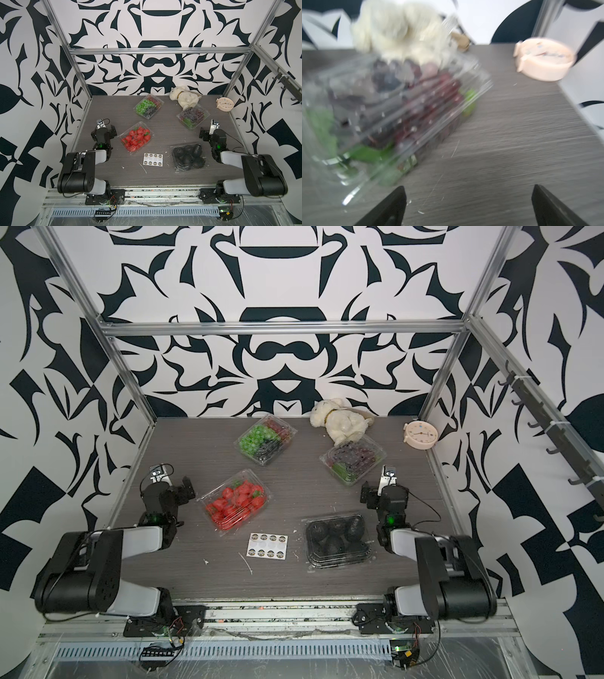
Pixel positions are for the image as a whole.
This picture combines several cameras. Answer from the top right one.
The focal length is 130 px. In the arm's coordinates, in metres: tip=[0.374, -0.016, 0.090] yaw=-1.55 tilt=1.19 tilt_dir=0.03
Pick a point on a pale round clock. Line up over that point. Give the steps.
Pale round clock: pixel (545, 62)
Spot straight below the gripper: (472, 210)
Offset right in the image ≈ 0.157 m
Offset up in the image ≈ 0.252 m
Image right, in the arm's axes = (cos(yaw), sin(yaw)) = (cos(-1.55), sin(-1.55)) = (0.021, -1.000)
Image up, in the arm's axes = (-sin(yaw), cos(yaw)) = (1.000, 0.021)
Move = offset right × image right + offset up × image up = 0.157 × (0.021, -1.000) + 0.252 × (1.000, 0.021) = (0.255, -0.152) m
Goal = tip + move = (0.374, -0.016) + (0.255, -0.152) = (0.629, -0.168) m
Distance to move = √(0.255² + (-0.152)²) = 0.297 m
Lined up to begin with (within 0.02 m)? 0.297 ≥ 0.02, so no
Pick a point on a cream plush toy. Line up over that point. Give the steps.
Cream plush toy: pixel (399, 31)
Spot straight below the gripper: (472, 210)
Offset right in the image ≈ -0.119 m
Offset up in the image ≈ 0.203 m
Image right, in the arm's axes = (cos(yaw), sin(yaw)) = (cos(-1.55), sin(-1.55)) = (0.021, -1.000)
Image up, in the arm's axes = (-sin(yaw), cos(yaw)) = (1.000, 0.021)
Move = offset right × image right + offset up × image up = -0.119 × (0.021, -1.000) + 0.203 × (1.000, 0.021) = (0.201, 0.123) m
Goal = tip + move = (0.374, -0.016) + (0.201, 0.123) = (0.575, 0.107) m
Distance to move = √(0.201² + 0.123²) = 0.236 m
Lined up to begin with (within 0.02 m)? 0.236 ≥ 0.02, so no
